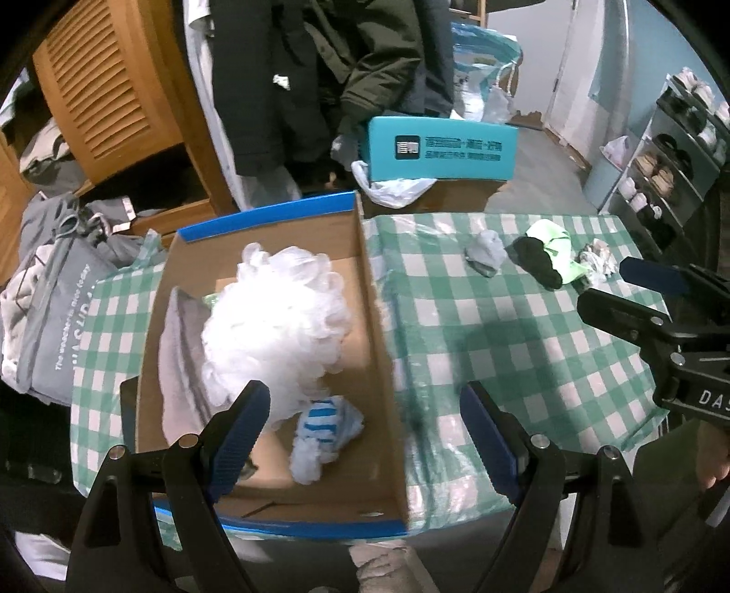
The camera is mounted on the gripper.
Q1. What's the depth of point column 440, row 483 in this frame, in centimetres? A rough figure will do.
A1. Around 23 cm.

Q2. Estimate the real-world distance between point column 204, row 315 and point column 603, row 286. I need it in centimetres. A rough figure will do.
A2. About 61 cm.

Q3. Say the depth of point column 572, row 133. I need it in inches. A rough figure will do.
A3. Looks like 45 in.

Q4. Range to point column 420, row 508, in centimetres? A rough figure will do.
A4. It's 22 cm away.

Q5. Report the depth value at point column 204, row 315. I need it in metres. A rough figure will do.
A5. It's about 0.28 m away.

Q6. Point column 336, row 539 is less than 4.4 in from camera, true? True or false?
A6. False

